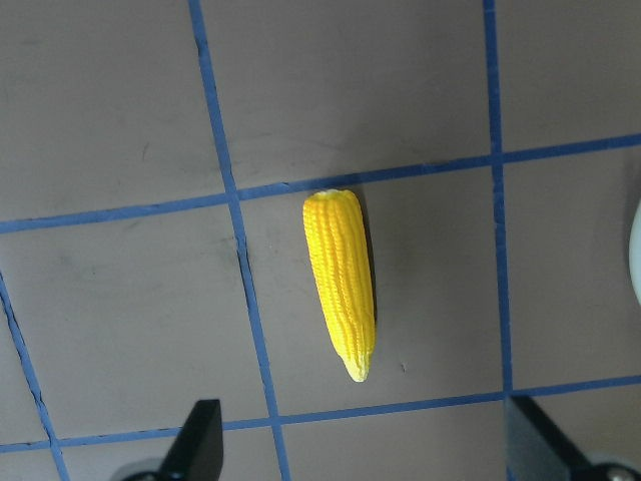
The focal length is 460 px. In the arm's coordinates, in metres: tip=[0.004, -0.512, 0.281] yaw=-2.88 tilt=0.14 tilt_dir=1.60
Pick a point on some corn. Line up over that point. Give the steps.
Corn: pixel (333, 217)
Going straight down, the gripper lands at: (347, 243)
Error right in the image ≈ -0.012 m
Error up in the image ≈ 0.022 m
Image right, in the arm's axes = (cos(yaw), sin(yaw)) = (cos(-2.88), sin(-2.88)) = (-0.966, -0.259)
Image up, in the arm's axes = (-sin(yaw), cos(yaw)) = (0.259, -0.966)
Move = error right × image right + error up × image up = -0.012 × (-0.966, -0.259) + 0.022 × (0.259, -0.966) = (0.017, -0.018) m
Goal = tip + move = (0.004, -0.512) + (0.017, -0.018) = (0.021, -0.530) m
Distance to move = √(0.017² + (-0.018)²) = 0.025 m
Already lined up (within 0.02 m)? 0.025 ≥ 0.02, so no
